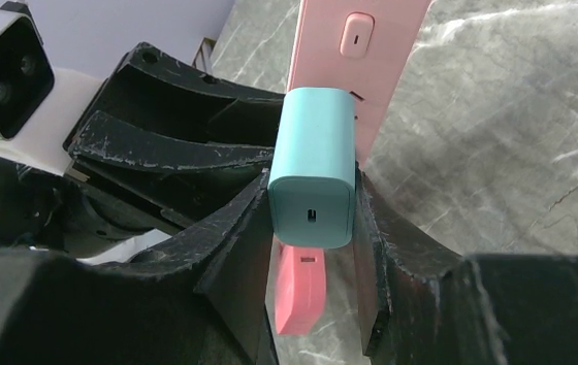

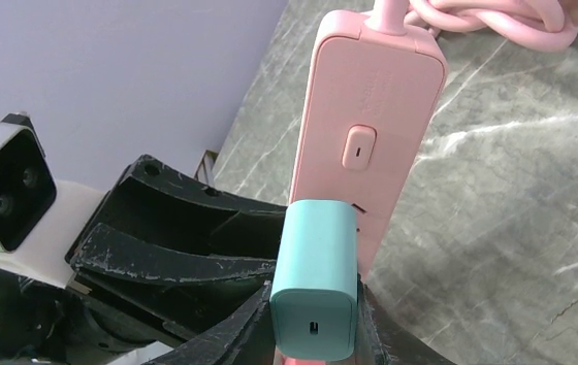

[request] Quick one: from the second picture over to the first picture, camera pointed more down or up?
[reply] down
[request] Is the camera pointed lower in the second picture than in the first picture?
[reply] no
